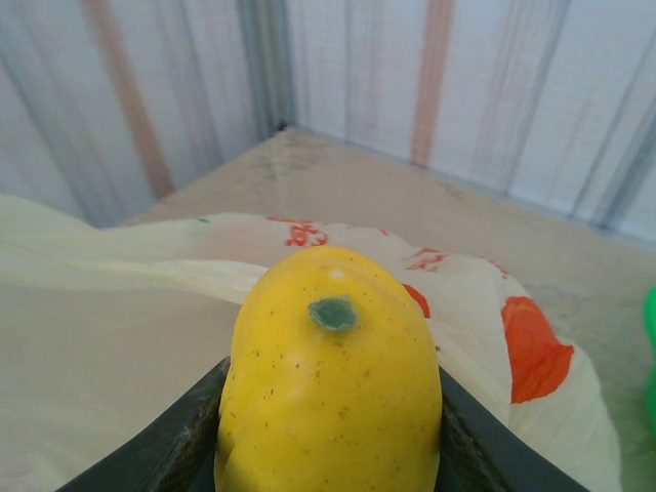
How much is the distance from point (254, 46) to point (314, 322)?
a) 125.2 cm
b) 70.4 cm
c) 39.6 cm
b
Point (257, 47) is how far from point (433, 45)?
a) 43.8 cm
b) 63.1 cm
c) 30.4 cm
c
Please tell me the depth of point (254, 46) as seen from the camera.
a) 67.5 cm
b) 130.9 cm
a
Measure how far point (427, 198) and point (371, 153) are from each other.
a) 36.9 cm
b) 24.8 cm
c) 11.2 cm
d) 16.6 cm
d
